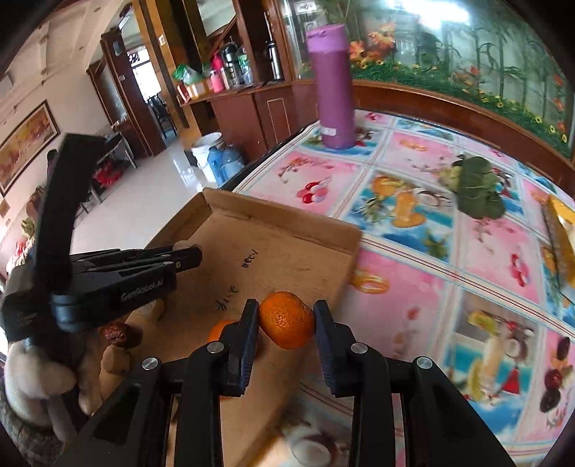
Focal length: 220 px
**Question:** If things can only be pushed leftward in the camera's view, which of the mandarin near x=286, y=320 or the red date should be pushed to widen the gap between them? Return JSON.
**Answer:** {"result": "the red date"}

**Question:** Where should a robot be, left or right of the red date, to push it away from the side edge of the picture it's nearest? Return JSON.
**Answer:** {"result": "left"}

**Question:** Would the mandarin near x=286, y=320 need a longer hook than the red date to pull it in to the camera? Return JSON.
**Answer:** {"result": "no"}

